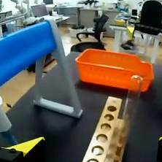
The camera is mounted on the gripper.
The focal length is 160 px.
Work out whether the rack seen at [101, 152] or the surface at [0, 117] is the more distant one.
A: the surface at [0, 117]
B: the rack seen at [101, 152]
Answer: B
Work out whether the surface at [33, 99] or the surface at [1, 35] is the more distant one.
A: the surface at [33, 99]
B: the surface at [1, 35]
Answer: B
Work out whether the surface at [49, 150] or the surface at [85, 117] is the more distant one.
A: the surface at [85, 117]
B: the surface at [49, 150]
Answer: A
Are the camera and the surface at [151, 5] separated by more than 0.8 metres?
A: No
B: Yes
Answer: A
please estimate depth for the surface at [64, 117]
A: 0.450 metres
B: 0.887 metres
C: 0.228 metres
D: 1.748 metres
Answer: A
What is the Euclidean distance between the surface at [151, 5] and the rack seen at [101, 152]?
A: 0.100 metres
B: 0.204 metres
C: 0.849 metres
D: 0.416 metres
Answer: D
